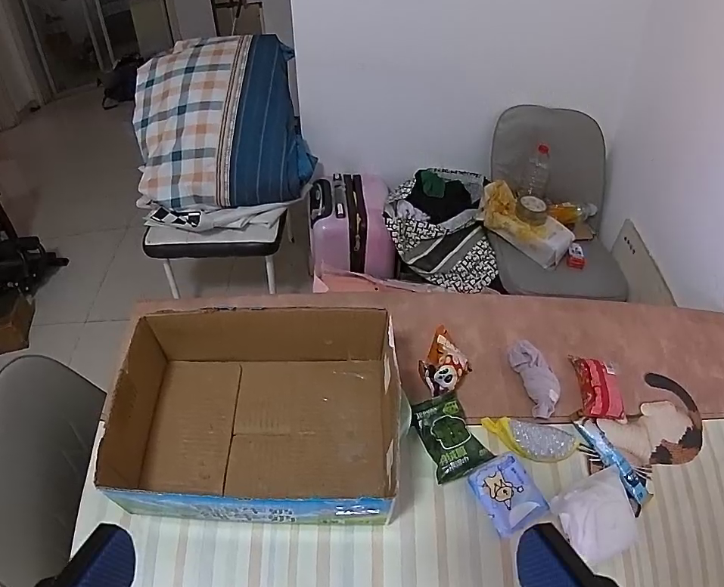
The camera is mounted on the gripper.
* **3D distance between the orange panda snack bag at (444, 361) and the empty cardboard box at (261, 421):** 26cm
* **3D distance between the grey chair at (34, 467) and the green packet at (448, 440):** 57cm
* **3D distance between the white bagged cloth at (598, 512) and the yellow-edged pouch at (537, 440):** 14cm
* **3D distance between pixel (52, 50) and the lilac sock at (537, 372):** 521cm
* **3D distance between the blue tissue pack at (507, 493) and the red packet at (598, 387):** 23cm
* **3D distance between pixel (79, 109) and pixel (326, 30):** 337cm
